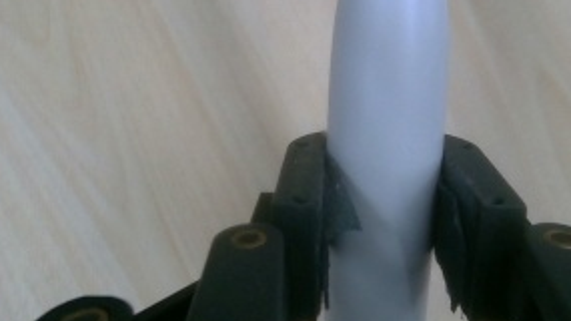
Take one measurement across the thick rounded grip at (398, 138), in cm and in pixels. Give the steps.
Real size: about 2.3 cm
Endpoints: (327, 136), (441, 140)
Size in the image = sqrt((441 - 327)^2 + (140 - 136)^2) = 114 px
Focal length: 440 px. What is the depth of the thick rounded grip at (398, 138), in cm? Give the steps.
Depth = focal length * real size / size in the image = 440 * 2.3 / 114 = 8.9 cm
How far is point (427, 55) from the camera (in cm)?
8.1
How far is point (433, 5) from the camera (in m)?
0.081
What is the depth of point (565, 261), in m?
0.064
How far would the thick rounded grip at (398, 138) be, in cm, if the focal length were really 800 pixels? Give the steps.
Depth = focal length * real size / size in the image = 800 * 2.3 / 114 = 16.1 cm
